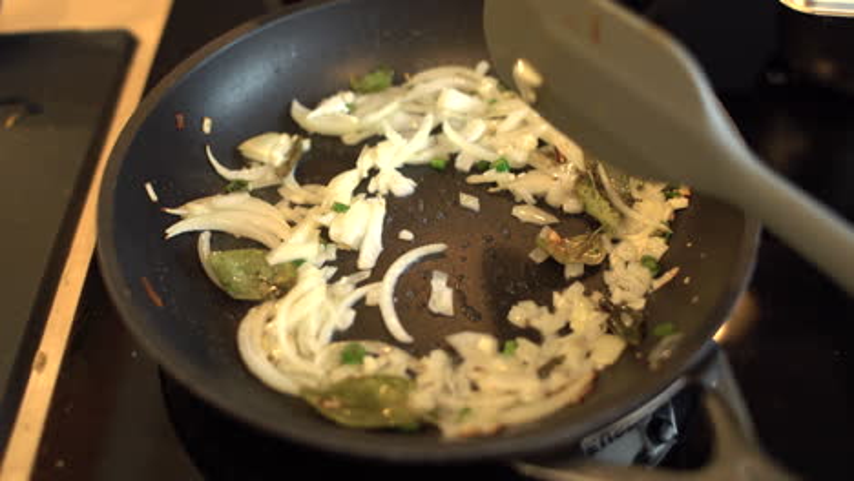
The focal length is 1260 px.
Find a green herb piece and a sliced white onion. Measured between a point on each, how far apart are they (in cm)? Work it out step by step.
Green herb piece: at (367, 401), depth ≈ 47.5 cm
Sliced white onion: at (393, 283), depth ≈ 53.8 cm
Gap across the image ≈ 4.3 cm
Depth gap = 53.8 − 47.5 = 6.3 cm
Straight-line distance = √(gap across the image² + depth gap²) = √(4.3² + 6.3²) = 7.6 cm
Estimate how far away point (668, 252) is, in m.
0.536
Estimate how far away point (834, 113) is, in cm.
62.2
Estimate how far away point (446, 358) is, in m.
0.505
